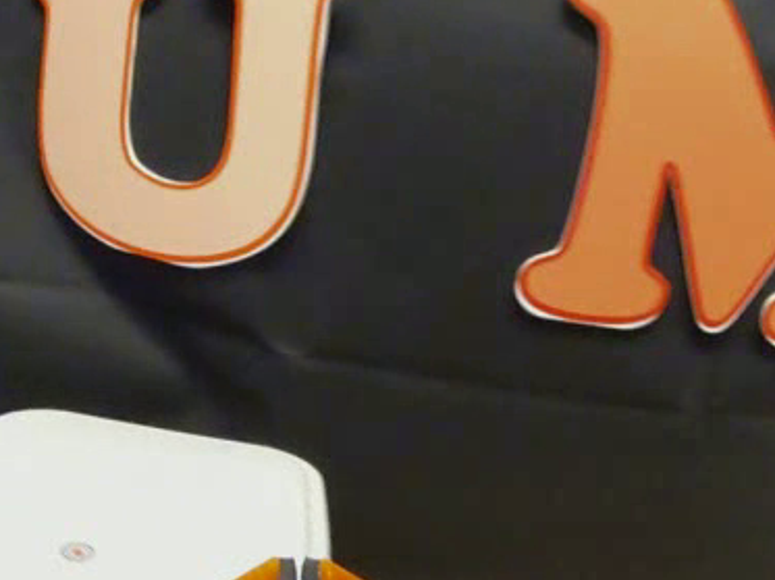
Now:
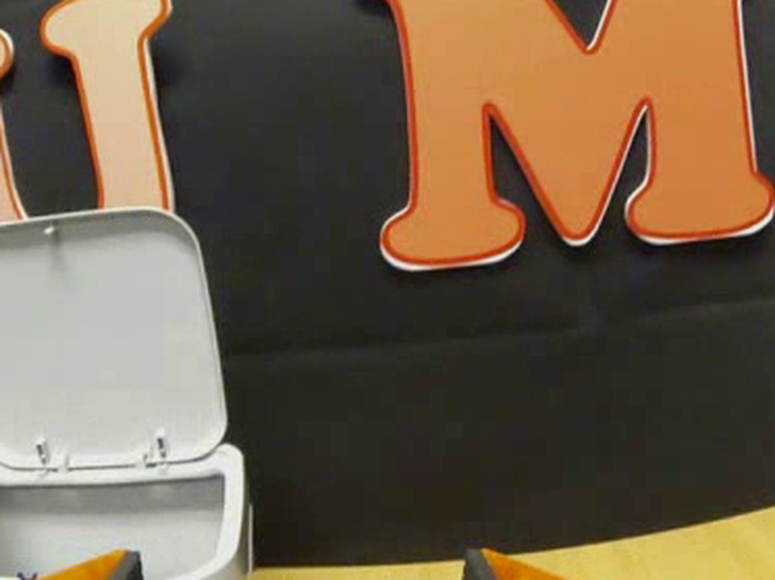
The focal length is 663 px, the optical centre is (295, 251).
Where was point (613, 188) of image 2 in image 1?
[761, 283]
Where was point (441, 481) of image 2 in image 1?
[479, 534]
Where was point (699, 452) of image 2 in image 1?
[733, 560]
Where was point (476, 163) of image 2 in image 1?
[640, 222]
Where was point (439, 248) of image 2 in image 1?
[575, 301]
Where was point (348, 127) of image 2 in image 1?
[516, 146]
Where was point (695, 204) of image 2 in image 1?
out of view
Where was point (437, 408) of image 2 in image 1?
[505, 461]
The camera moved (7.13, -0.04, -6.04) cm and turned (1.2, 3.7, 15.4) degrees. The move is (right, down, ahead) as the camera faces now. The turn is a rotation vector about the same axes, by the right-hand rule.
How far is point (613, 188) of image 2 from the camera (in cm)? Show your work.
Match in image 1: (761, 283)
Lens distortion: too large to triangulate
Estimated depth ≈ 56.9 cm
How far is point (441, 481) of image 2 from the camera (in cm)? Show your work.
Match in image 1: (479, 534)
Lens distortion: too large to triangulate
Estimated depth ≈ 66.5 cm
